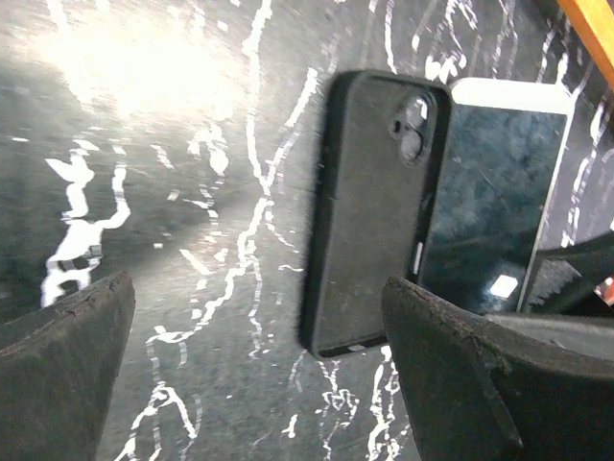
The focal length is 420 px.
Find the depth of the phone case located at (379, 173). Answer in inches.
The camera sees the phone case located at (379, 173) at a depth of 8.6 in.
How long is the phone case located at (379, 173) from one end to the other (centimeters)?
The real-world length of the phone case located at (379, 173) comes to approximately 15.3 cm.
